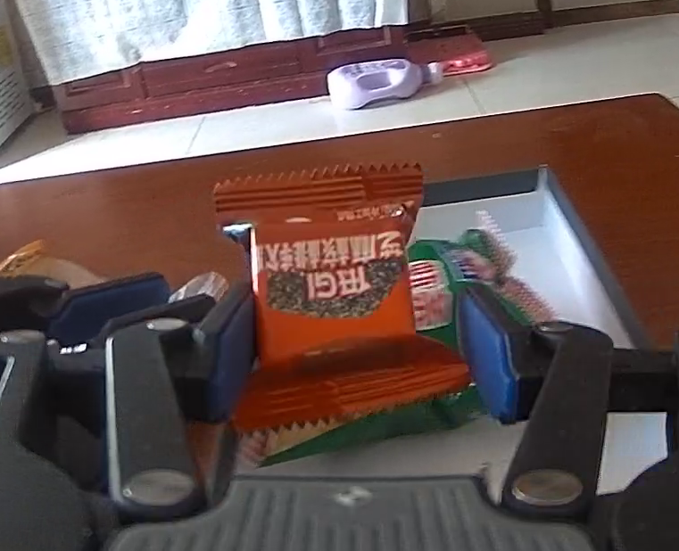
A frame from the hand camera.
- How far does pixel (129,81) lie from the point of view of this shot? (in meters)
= 2.006
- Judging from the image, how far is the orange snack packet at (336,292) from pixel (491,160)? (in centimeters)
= 39.4
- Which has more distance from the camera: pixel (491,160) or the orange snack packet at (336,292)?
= pixel (491,160)
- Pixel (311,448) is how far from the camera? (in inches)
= 10.7
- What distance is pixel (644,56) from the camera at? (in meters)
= 1.926
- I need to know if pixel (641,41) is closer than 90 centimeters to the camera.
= No.
